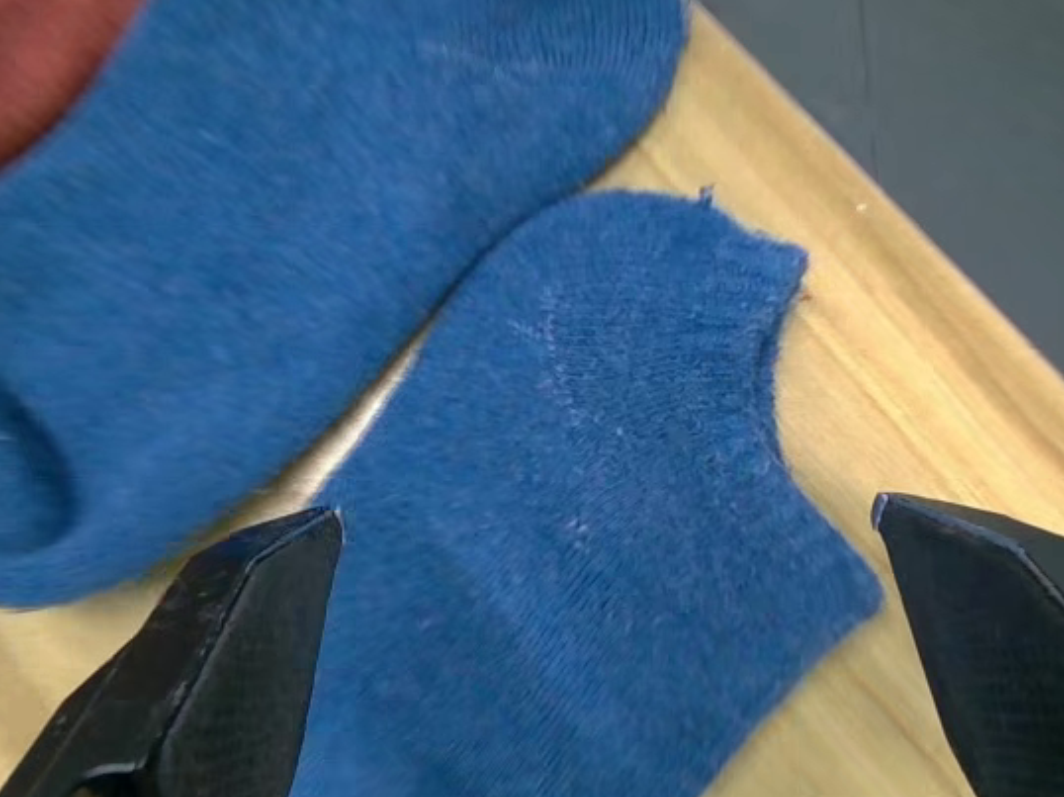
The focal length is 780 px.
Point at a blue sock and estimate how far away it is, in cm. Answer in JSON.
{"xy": [178, 289], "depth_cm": 13.0}
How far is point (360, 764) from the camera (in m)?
0.120
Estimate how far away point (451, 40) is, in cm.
13.9
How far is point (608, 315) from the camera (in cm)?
13.3
